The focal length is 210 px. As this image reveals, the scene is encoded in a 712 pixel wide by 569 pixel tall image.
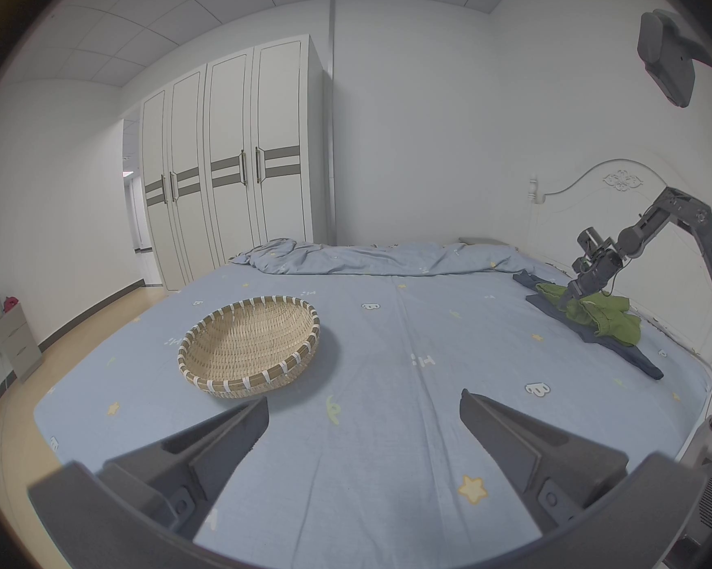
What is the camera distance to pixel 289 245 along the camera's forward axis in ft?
3.713

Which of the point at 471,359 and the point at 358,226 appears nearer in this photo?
the point at 471,359

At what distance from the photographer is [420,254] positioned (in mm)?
952

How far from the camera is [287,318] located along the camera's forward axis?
1.572 ft

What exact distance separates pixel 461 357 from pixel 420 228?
1623 millimetres

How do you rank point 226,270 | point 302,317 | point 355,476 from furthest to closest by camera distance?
point 226,270
point 302,317
point 355,476

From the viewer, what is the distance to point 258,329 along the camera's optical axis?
46.8cm

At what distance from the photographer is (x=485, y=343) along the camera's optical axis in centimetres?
41.7

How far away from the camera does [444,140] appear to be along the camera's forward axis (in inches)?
60.02

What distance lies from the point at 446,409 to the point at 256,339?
407 millimetres

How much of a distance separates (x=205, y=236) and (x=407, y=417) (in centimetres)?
177.2

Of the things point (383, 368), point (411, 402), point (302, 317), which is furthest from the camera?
point (302, 317)

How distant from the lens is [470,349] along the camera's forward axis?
40.3 cm

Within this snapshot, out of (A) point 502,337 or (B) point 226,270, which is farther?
(B) point 226,270

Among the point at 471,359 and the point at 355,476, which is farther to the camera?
the point at 471,359

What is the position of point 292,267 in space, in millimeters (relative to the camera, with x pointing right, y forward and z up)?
(-277, 901, 75)

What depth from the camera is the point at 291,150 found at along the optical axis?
1186mm

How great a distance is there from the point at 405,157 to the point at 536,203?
42.85 inches

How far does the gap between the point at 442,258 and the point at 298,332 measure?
73.5 centimetres

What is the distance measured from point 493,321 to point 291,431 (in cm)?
53.9

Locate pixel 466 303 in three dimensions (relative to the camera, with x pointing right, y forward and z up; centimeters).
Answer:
(33.9, 60.1, -5.7)

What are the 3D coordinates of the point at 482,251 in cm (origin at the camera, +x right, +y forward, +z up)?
(63.4, 95.6, 17.1)

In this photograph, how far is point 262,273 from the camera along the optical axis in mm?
919
